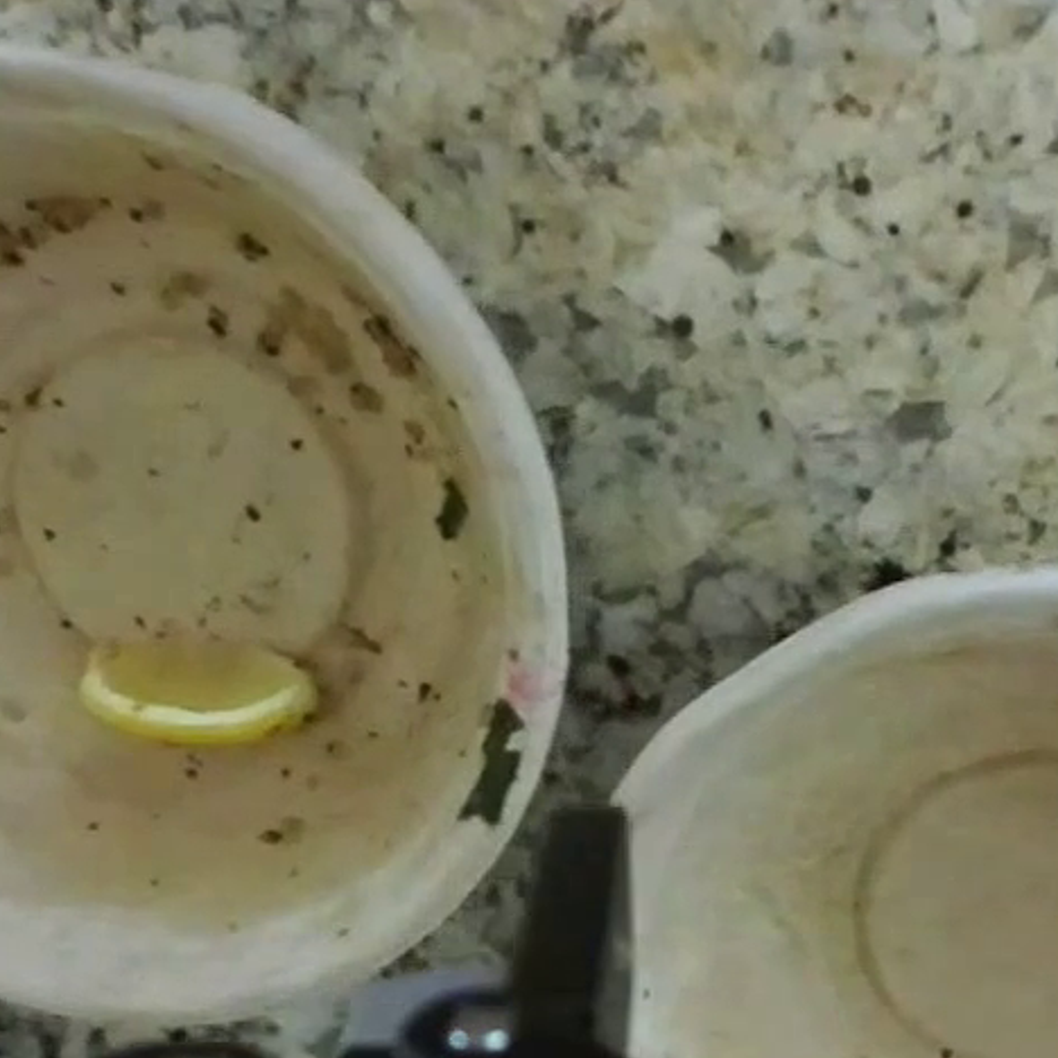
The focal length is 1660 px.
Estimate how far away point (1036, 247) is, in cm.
35.8
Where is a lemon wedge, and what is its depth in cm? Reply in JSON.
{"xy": [197, 695], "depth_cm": 39.8}
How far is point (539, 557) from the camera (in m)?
0.332
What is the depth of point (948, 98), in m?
0.349
